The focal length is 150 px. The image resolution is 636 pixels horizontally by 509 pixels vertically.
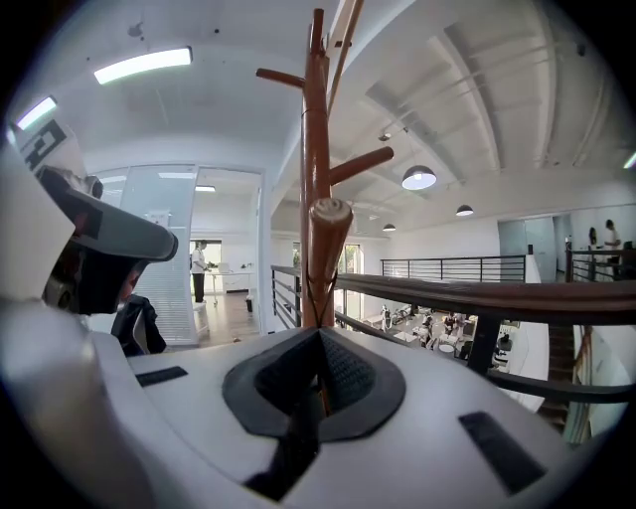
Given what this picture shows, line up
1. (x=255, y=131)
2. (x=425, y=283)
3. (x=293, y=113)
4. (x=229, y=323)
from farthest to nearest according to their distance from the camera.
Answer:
1. (x=229, y=323)
2. (x=255, y=131)
3. (x=293, y=113)
4. (x=425, y=283)

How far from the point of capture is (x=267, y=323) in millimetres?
1987

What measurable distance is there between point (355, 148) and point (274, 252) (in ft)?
13.329

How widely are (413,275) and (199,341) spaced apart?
6573 millimetres

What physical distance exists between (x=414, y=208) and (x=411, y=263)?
7.041ft

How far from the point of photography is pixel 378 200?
207.69 inches

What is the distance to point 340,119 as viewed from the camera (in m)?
2.229

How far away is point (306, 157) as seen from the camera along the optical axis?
0.447 ft

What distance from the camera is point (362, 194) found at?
16.306ft

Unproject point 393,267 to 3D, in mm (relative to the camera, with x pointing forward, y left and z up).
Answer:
(6125, -3212, -674)

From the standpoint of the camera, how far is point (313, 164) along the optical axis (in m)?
0.133

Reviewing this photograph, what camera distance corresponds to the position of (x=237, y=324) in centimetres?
244.8

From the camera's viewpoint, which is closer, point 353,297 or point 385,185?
point 385,185

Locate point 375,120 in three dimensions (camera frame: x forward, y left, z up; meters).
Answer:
(2.186, -1.051, 2.472)

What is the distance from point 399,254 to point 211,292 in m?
6.880

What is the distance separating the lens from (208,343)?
171.6 cm

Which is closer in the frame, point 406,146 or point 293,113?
point 293,113

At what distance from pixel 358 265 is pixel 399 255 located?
1.895 metres

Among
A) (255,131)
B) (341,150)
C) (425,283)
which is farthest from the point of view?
(341,150)

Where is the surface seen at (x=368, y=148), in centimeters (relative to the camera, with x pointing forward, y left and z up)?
(293.6, -111.7, 236.5)

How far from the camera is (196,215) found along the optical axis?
3.575 metres

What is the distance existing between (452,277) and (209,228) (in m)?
7.797

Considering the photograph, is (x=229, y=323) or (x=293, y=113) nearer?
(x=293, y=113)
